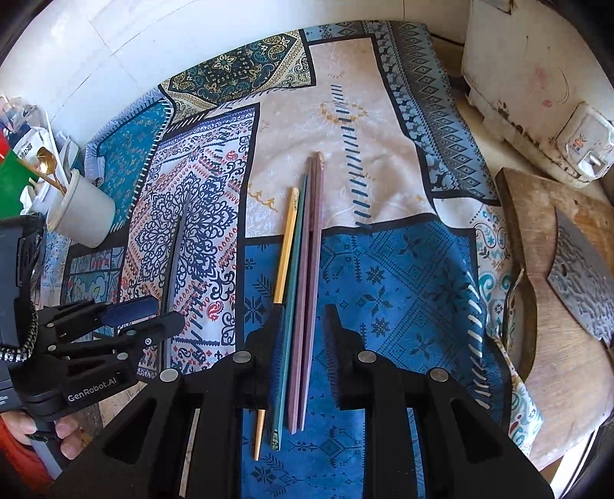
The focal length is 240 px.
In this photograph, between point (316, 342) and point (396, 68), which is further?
point (396, 68)

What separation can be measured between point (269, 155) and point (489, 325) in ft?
0.828

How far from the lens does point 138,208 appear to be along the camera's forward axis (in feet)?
0.816

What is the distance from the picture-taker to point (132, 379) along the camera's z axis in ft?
0.304

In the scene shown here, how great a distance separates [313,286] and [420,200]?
10.8cm

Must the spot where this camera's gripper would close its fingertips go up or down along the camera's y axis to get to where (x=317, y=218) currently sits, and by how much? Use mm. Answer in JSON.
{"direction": "up", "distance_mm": 65}

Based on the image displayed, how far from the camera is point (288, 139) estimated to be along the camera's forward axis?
0.229 metres

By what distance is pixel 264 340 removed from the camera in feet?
0.291

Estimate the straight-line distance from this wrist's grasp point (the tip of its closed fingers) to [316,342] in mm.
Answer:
45

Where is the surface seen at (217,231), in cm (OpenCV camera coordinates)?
(-7.5, -2.0, 20.6)

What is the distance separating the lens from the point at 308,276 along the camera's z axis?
0.178m

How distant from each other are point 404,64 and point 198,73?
29.6cm

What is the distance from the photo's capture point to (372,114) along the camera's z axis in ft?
0.723

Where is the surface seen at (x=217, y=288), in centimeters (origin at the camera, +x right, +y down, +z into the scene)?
(-7.0, 2.9, 19.1)

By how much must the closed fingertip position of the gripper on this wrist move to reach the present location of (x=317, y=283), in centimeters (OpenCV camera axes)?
(1.2, -1.5, 4.4)

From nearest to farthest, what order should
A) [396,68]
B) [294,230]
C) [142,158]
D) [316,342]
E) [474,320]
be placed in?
[474,320]
[316,342]
[294,230]
[396,68]
[142,158]

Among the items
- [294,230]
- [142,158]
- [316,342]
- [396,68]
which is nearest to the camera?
[316,342]

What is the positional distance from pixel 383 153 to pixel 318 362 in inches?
7.39

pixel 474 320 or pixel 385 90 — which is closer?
pixel 474 320

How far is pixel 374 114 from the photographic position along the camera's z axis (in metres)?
0.220

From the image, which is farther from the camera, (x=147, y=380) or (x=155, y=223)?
(x=155, y=223)

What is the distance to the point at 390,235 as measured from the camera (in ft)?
0.570

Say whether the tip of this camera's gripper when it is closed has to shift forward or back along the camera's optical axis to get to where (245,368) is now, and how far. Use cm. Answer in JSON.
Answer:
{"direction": "back", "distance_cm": 5.9}

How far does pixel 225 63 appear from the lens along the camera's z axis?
0.254m

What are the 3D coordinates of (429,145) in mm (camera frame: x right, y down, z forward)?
(131, -109, 195)

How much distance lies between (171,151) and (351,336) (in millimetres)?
325

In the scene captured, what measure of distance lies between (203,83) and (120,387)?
0.402 metres
